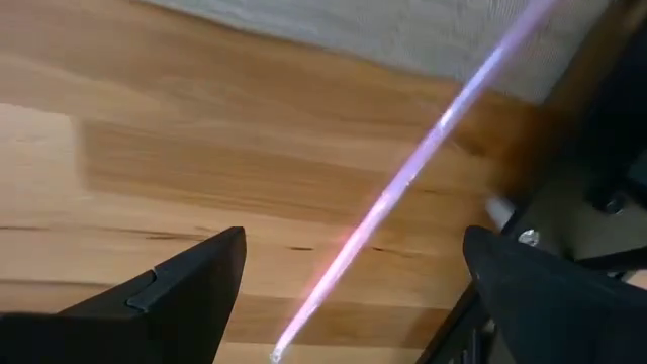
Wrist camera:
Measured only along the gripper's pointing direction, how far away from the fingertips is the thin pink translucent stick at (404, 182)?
~49 mm

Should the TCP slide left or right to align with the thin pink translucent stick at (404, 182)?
right

